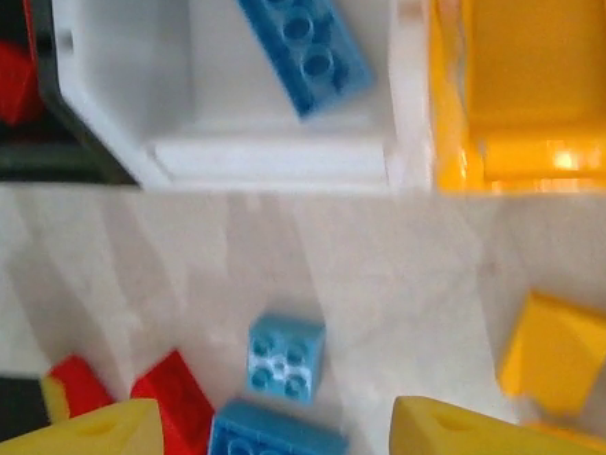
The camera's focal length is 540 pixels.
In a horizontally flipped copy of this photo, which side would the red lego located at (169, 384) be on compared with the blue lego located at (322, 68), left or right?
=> right
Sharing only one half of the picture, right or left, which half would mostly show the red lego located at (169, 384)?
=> left
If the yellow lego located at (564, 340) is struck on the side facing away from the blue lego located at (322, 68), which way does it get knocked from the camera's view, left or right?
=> left
